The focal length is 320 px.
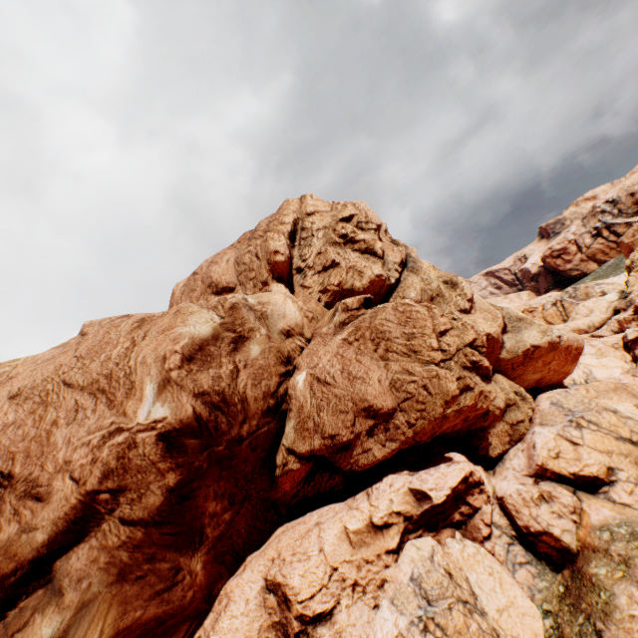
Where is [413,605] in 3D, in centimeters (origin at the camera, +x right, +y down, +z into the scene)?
(425, 1293, 1439)

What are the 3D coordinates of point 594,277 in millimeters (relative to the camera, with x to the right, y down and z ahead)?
(67127, -10075, 77688)

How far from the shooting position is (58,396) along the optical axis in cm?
1303

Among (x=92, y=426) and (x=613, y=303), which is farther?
(x=613, y=303)

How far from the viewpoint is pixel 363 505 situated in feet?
55.4

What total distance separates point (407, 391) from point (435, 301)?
8.98 meters

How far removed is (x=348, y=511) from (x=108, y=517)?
1107 centimetres

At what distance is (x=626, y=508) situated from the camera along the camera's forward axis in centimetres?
1659

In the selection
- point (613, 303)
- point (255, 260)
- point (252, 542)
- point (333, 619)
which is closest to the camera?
point (333, 619)

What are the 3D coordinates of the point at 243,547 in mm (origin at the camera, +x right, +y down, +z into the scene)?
(-4099, 12461, 17375)

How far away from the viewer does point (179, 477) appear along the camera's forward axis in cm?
1294

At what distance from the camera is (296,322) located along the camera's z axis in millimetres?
21609

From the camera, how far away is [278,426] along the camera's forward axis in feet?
59.9

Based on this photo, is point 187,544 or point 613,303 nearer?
point 187,544

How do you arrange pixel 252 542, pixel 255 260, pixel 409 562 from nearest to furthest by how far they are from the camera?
pixel 409 562
pixel 252 542
pixel 255 260

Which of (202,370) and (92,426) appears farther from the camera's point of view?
(202,370)

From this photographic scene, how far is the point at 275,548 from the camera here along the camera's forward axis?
1638cm

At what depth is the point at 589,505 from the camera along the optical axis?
17.3m

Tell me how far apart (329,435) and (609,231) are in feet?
324

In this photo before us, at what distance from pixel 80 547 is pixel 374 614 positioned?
12752mm

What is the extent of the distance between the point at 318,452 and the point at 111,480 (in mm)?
9794

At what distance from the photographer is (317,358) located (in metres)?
19.0

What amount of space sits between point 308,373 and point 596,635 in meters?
17.1
